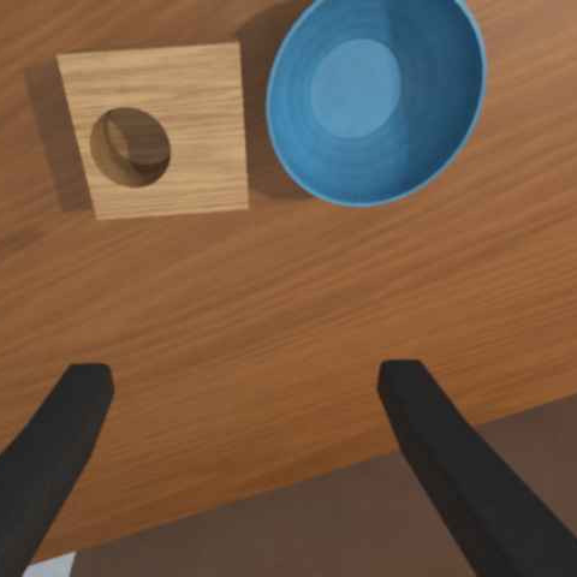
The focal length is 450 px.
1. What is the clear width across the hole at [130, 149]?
Roughly 44 millimeters
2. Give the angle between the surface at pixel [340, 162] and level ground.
Roughly 45°
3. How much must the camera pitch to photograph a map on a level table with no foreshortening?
Roughly 33°
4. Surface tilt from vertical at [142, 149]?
Roughly 90°
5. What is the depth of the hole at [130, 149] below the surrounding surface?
Roughly 46 millimeters
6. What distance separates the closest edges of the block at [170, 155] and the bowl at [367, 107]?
Roughly 13 millimeters
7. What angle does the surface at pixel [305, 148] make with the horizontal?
Roughly 47°
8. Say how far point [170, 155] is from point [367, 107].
Roughly 130 millimeters
